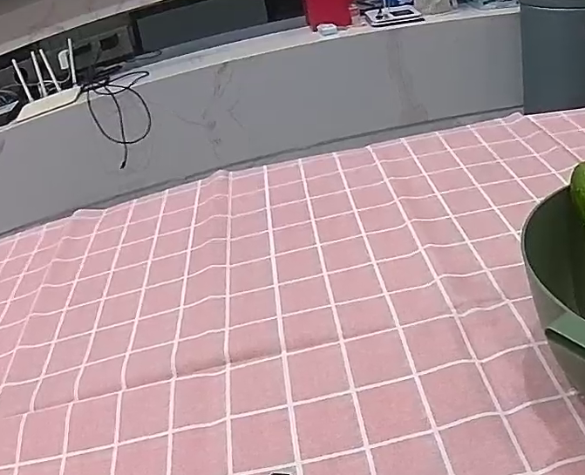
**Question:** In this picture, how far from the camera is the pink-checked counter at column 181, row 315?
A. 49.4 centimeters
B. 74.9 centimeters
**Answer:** A

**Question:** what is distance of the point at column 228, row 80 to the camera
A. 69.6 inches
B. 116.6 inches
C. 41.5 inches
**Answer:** A

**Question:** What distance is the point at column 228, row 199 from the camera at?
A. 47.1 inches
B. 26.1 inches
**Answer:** B

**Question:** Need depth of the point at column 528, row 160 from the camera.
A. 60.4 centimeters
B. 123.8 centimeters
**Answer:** A

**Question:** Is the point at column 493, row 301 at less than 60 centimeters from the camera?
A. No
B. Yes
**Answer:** B

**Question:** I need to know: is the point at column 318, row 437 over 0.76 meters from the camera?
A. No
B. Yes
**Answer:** A

